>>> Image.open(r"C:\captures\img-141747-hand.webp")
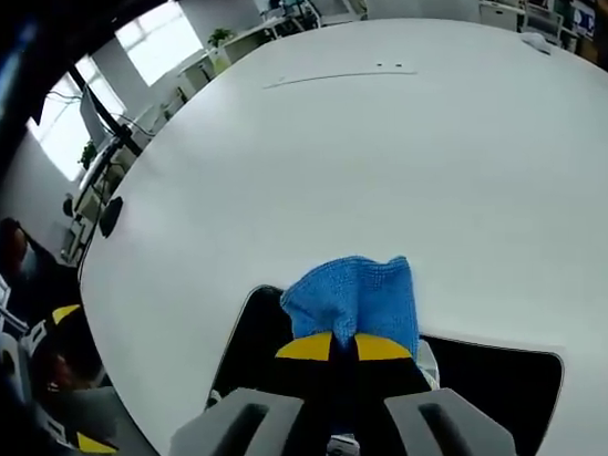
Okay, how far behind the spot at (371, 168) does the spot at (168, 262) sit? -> About 3.8 cm.
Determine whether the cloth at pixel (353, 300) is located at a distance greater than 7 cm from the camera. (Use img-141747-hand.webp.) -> yes
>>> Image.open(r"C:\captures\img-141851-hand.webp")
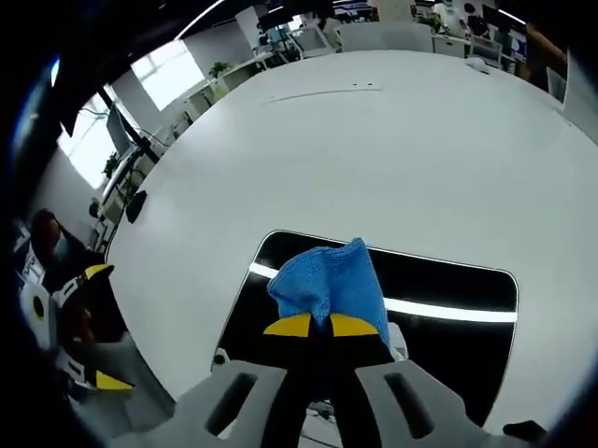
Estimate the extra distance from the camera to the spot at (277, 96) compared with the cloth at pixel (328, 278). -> It's 29.6 cm farther away.
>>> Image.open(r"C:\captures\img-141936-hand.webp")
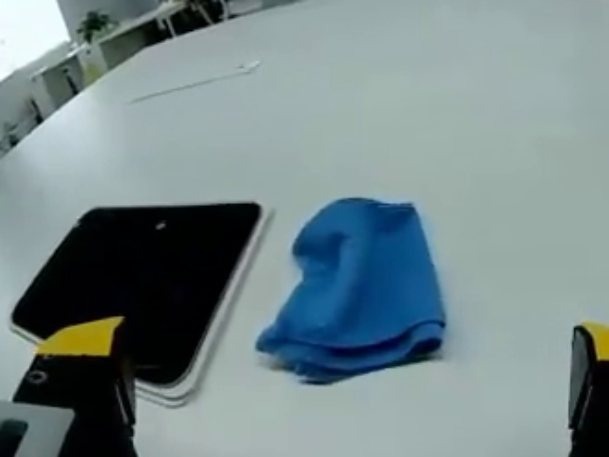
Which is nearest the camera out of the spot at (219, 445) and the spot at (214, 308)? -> Should be the spot at (219, 445).
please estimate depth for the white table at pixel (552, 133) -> 26.1 cm from the camera.
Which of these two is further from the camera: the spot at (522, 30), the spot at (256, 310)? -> That would be the spot at (522, 30).
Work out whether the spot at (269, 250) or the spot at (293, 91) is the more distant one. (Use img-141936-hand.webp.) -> Probably the spot at (293, 91).
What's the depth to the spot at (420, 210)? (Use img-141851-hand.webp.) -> 15.5 cm, roughly.
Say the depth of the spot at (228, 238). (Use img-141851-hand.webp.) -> It's 20.5 cm away.
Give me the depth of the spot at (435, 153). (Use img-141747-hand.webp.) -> Somewhere near 17.6 cm.
